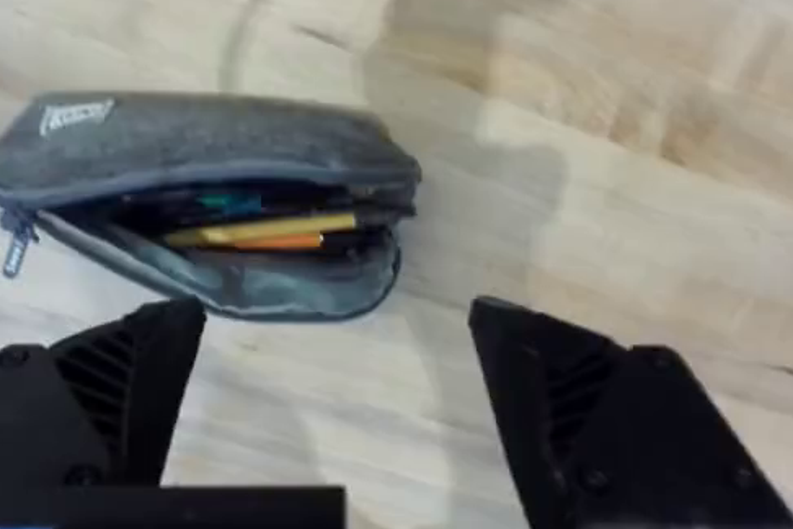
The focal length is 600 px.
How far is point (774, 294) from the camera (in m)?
0.40
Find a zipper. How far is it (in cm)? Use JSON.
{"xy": [17, 219], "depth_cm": 29.4}
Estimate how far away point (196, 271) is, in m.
0.31
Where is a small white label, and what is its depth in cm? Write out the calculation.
Position in the image: (62, 116)
Endpoints: (41, 122), (112, 106)
Span in pixels = √((112 - 41)² + (122 - 106)²) = 73 px
Real span ≈ 3.9 cm
Distance = focal length · real span / span in pixels = 600 · 3.9 / 73 = 32.1 cm
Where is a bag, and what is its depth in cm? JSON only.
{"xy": [103, 157], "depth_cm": 28.0}
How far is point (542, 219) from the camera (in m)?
0.38
